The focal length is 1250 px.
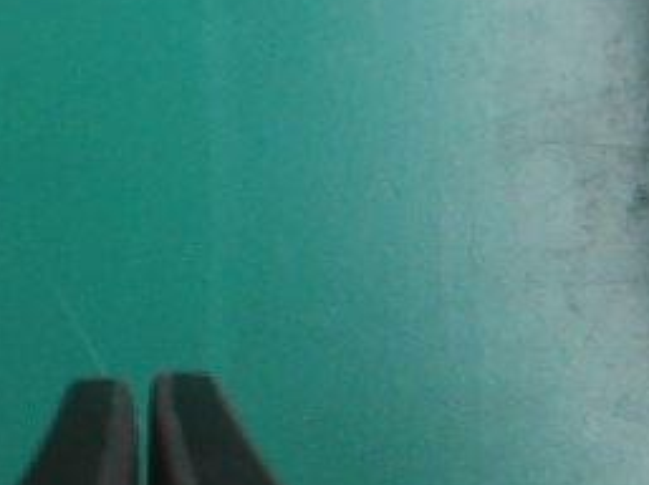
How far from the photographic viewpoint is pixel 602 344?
364mm

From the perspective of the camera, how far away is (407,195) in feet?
1.221

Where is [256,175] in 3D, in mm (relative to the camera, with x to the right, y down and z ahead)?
(-20, -20, 377)

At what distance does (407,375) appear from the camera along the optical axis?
1.205 feet

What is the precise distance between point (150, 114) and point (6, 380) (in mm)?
93

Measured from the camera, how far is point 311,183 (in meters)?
0.375

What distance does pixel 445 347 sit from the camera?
367 mm

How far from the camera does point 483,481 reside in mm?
363

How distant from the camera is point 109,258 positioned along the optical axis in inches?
14.88

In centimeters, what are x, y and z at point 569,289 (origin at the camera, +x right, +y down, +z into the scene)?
(6.7, 1.2, 36.6)

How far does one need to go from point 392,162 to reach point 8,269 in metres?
0.122

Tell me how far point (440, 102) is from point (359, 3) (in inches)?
1.52

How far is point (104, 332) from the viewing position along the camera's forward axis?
37.6 centimetres

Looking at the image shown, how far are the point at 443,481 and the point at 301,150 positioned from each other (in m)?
0.102

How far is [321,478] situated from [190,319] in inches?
2.30

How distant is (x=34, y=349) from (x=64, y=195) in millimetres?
48

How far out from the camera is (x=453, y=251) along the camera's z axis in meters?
0.370

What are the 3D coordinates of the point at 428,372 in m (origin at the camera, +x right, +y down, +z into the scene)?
(0.028, 0.036, 0.367)
